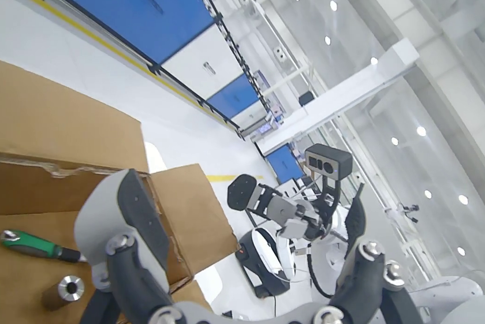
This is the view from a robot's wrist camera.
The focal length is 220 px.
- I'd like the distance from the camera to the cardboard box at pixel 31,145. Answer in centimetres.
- 26.9 cm
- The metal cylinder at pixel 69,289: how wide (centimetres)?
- 3.5 cm
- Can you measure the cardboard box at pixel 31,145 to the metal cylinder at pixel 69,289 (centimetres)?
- 21.9 cm
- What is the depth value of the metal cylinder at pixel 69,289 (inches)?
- 12.8 in
